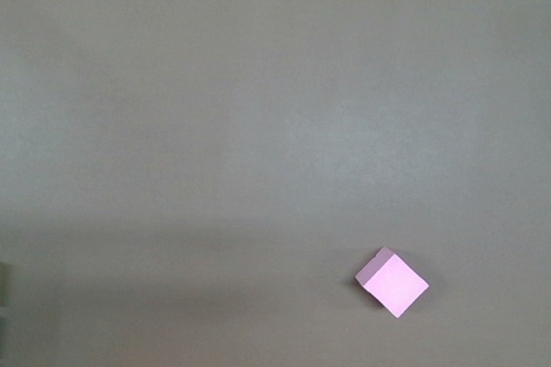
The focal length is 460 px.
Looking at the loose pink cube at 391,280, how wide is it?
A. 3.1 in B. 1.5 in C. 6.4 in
A
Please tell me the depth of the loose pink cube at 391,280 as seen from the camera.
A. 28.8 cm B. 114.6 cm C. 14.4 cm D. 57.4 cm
D
